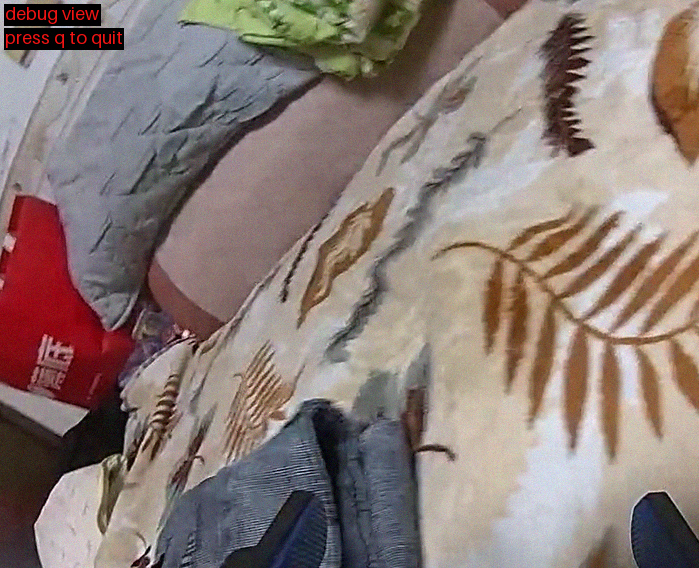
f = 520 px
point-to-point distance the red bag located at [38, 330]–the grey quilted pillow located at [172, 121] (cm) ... 45
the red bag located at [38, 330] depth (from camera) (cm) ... 82
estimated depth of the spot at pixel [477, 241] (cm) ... 26
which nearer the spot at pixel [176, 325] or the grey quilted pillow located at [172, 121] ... grey quilted pillow located at [172, 121]
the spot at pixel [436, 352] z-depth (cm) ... 26
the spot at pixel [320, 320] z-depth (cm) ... 45
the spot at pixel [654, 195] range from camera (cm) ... 21
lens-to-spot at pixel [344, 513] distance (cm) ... 22
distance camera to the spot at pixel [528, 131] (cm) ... 34
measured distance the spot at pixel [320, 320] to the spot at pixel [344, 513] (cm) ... 24
